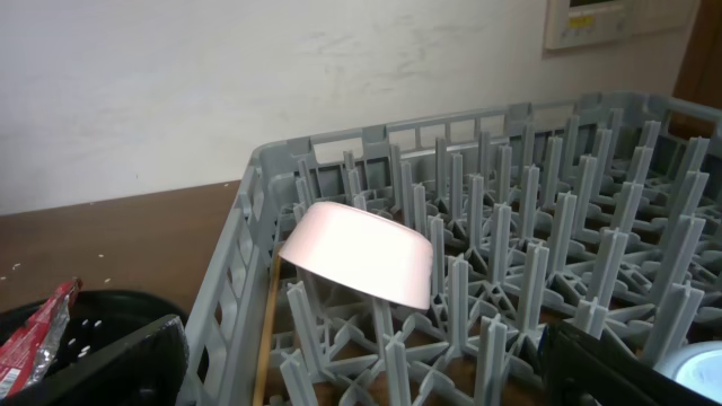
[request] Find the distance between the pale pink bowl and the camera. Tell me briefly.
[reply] Approximately 237 millimeters.
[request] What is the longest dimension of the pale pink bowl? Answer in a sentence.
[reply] I'd guess 100 millimeters.
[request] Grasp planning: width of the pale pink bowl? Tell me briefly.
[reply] Just about 51 millimeters.
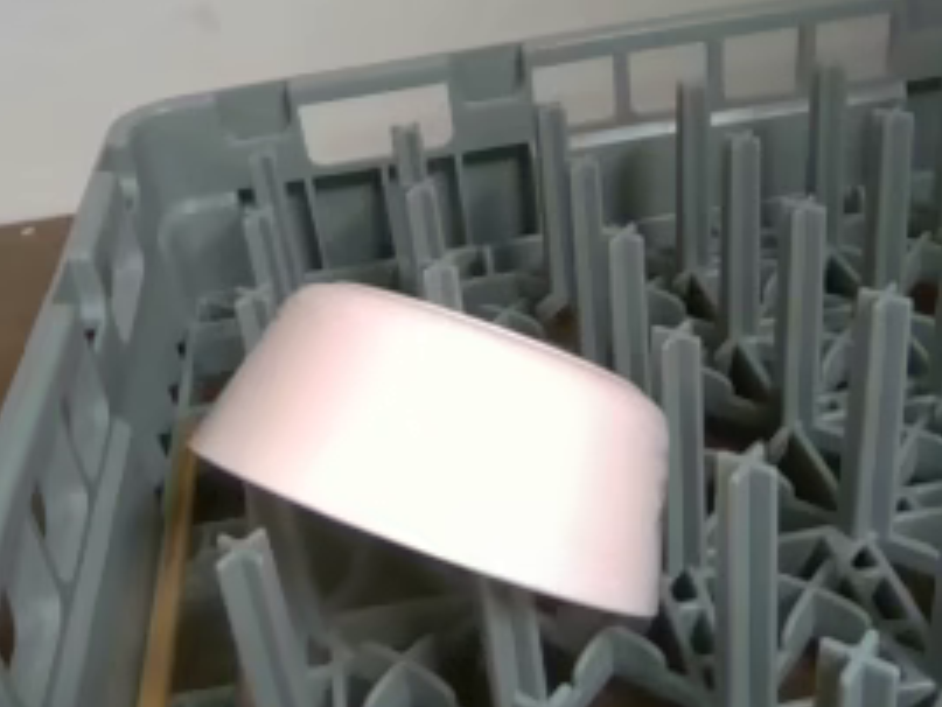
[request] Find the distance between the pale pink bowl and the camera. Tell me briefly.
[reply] Approximately 236 millimeters.
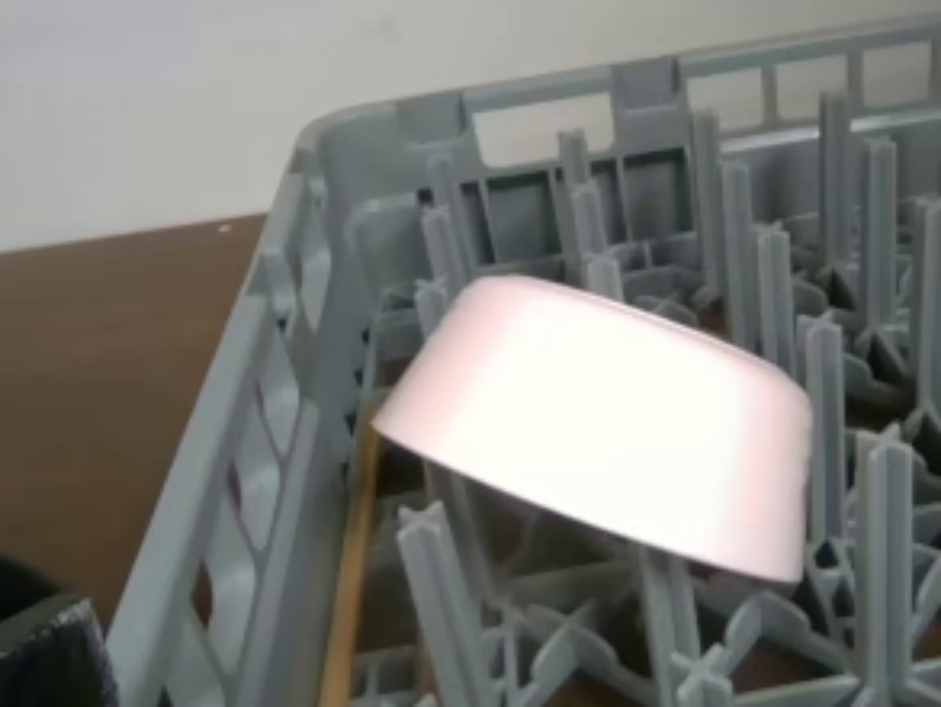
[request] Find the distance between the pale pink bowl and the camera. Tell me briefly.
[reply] Approximately 236 millimeters.
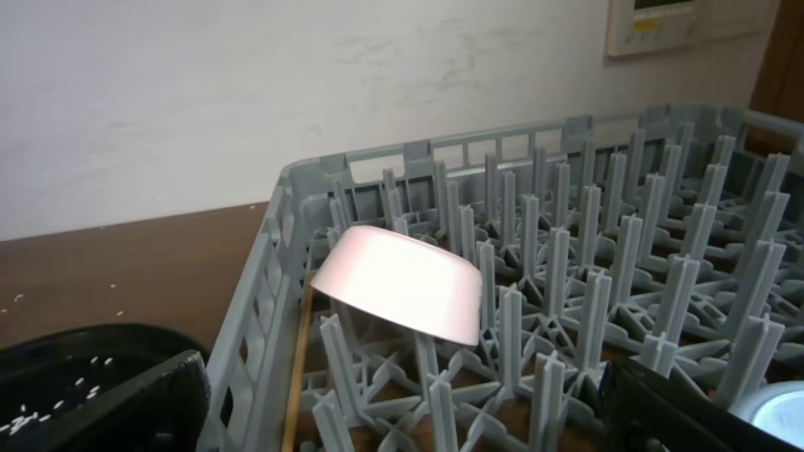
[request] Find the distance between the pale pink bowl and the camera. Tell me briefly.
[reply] Approximately 235 millimeters.
